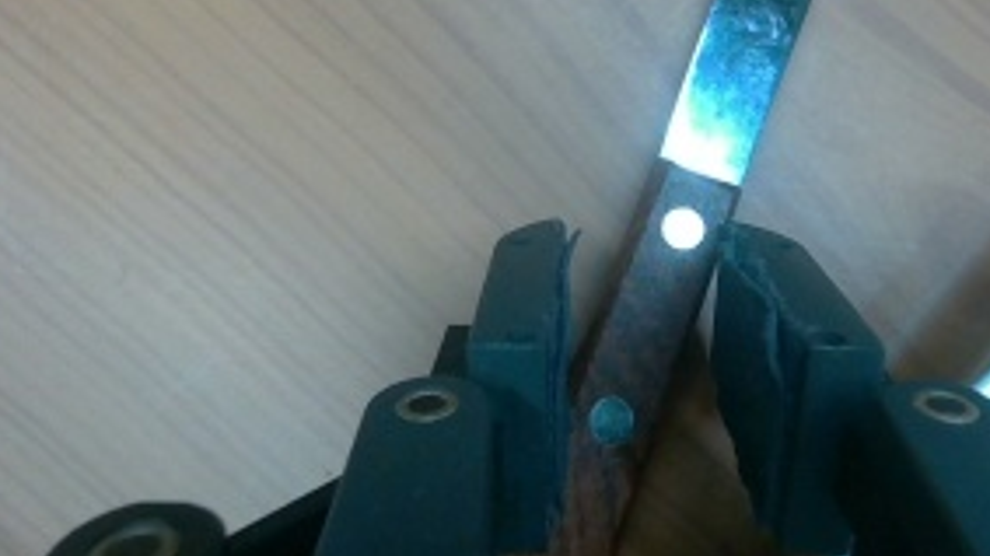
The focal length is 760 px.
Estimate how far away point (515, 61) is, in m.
0.116
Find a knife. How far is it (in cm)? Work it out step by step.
Position in the image: (606, 372)
Endpoints: (627, 247), (709, 276)
Size in pixels = √((709 - 627)² + (276 - 247)²) = 87 px
Physical size ≈ 1.1 cm
Depth = focal length × physical size / size in pixels = 760 × 1.1 / 87 = 9.6 cm
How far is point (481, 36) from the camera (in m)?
0.117
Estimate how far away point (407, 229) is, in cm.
11.1
